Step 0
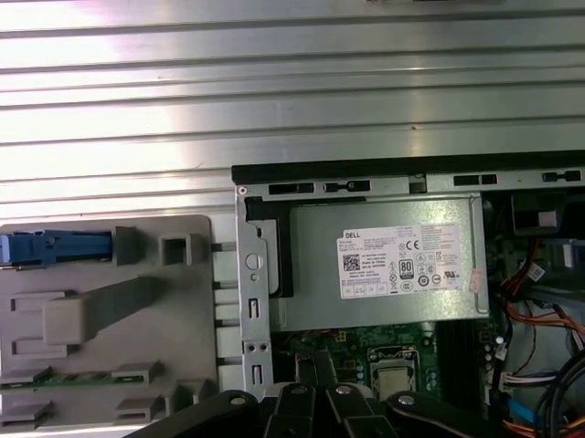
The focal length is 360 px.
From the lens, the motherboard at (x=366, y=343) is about thirty-six centimetres away.
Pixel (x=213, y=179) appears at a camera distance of thirty-eight centimetres.
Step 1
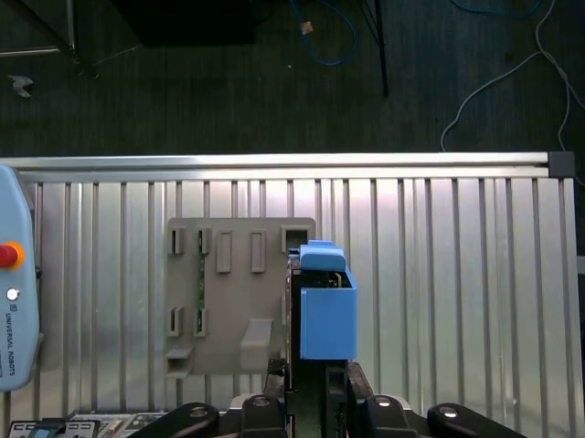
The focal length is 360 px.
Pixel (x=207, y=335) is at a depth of fifty centimetres.
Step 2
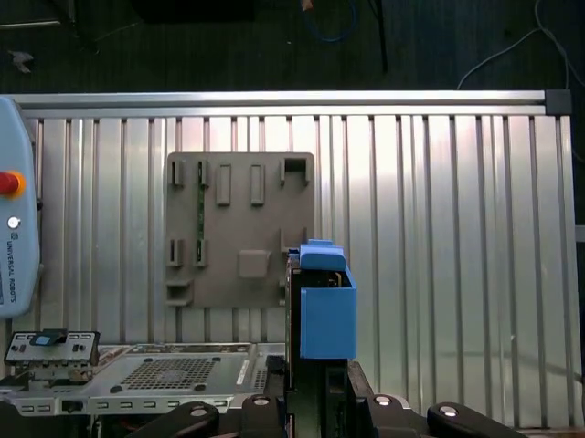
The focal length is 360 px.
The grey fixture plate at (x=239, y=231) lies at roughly fifty centimetres from the camera.
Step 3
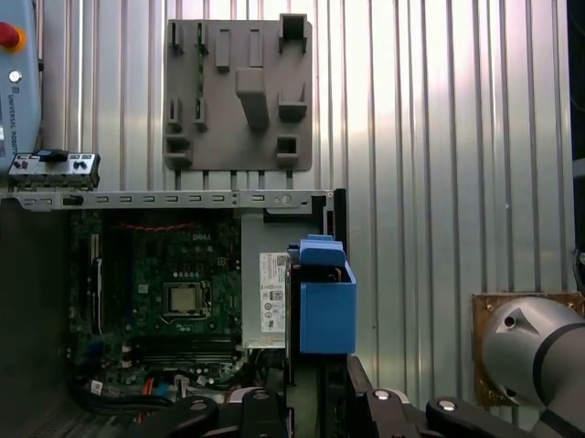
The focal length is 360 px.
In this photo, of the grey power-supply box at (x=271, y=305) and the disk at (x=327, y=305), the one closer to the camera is the disk.
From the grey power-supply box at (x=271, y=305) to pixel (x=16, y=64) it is forty-seven centimetres.
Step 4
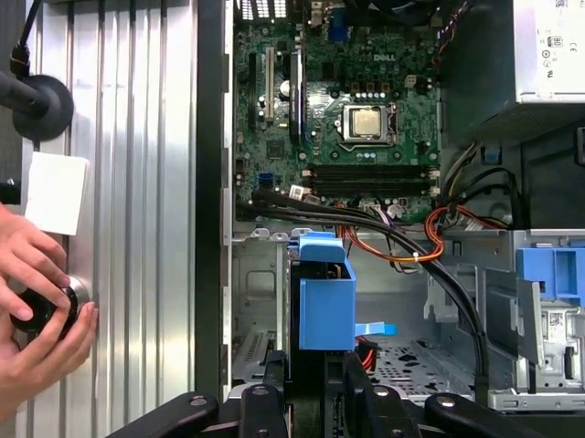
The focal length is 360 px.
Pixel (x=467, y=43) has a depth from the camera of thirty-seven centimetres.
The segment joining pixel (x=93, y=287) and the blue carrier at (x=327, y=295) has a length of forty-one centimetres.
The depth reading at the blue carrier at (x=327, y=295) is thirteen centimetres.
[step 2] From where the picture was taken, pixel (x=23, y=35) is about one hundred thirty-four centimetres away.
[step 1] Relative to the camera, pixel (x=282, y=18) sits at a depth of one hundred thirty-seven centimetres.
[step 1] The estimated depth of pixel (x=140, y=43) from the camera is one hundred thirty-four centimetres.
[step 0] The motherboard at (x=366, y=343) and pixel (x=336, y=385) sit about twenty-six centimetres from each other.
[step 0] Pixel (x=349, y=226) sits twenty-two centimetres from the camera.
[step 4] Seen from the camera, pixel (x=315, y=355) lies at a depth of thirteen centimetres.
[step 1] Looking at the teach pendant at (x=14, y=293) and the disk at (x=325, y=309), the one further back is the teach pendant.
